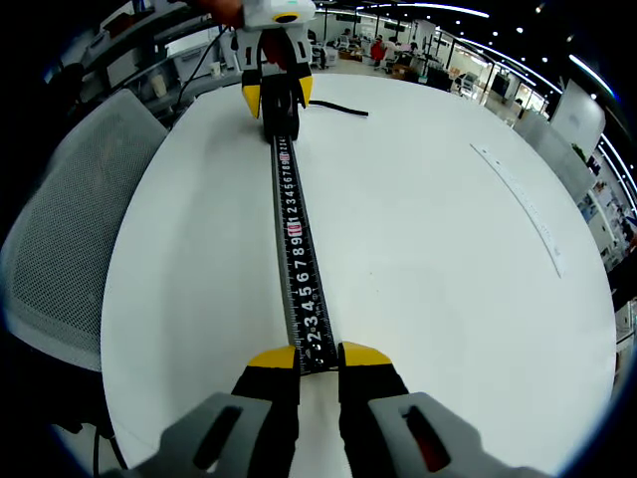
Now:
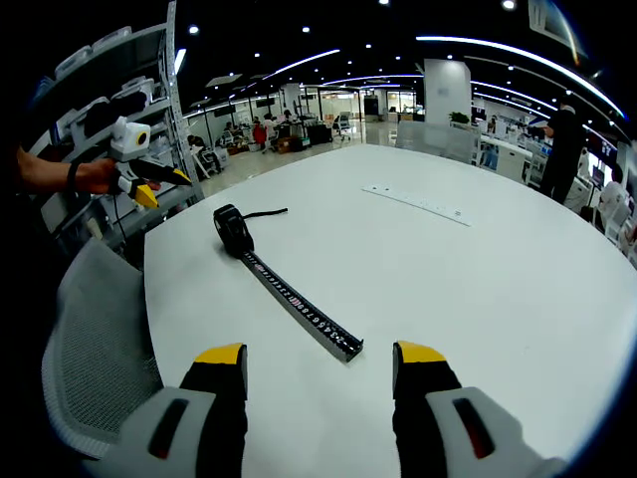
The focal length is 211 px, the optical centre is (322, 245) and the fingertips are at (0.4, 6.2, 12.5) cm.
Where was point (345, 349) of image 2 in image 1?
[310, 359]
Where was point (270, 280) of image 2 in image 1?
[284, 180]
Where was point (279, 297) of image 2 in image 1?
[277, 210]
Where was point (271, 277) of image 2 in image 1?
[289, 176]
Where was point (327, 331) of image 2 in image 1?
[307, 308]
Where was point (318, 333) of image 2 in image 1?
[290, 303]
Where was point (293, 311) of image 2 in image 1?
[281, 242]
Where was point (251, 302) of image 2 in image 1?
[244, 204]
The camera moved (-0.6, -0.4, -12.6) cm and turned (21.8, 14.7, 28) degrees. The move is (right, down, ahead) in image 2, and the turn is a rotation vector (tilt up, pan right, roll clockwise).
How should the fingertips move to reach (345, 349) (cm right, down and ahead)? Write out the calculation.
In image 1: (310, 359)
Lens distortion: noticeable, but triangulation still works here
Without the rotation = (310, 359) rotated by (-21.8, -14.7, -28) degrees = (343, 501)
Shift in y = 501 − 349 = 152 px
Pixels from centre = 501 − 245 = 256 px
Depth = (focal length × move down − pixels from centre × move ahead) / shift = (211 × (-0.4) − 256 × (-12.6)) / 152 = (-84.4 − (-3225.6)) / 152 = 3141.2 / 152 = 20.7 cm
Right of the camera ≈ 2.5 cm
Down from the camera ≈ 11.1 cm
From the fingertips = (right, down, depth) − fingertips = (2.5, 11.1, 20.7) − (0.4, 6.2, 12.5) = (2.1, 4.9, 8.2) cm
Between the fingers? no
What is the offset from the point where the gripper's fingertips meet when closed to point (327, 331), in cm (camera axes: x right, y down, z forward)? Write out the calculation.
In image 1: (307, 308)
Lens distortion: small
Without the rotation = (307, 308) rotated by (-21.8, -14.7, -28) degrees = (306, 428)
Shift in y = 428 − 331 = 97 px
Pixels from centre = 428 − 245 = 183 px
Depth = (focal length × move down − pixels from centre × move ahead) / shift = (211 × (-0.4) − 183 × (-12.6)) / 97 = (-84.4 − (-2305.8)) / 97 = 2221.4 / 97 = 22.9 cm
Right of the camera ≈ 0.7 cm
Down from the camera ≈ 9.8 cm
From the fingertips = (right, down, depth) − fingertips = (0.7, 9.8, 22.9) − (0.4, 6.2, 12.5) = (0.3, 3.6, 10.4) cm
Between the fingers? no
